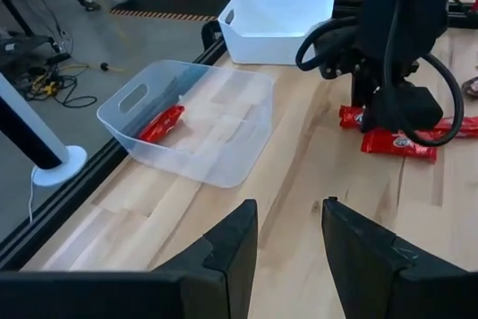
Along the gripper's pointing direction, the red bar at pixel (164, 122) lies ahead of the fingertips by 31.7 cm.
Laterally, the red bar at pixel (164, 122) lies away from the gripper tips by 15.6 cm to the left.
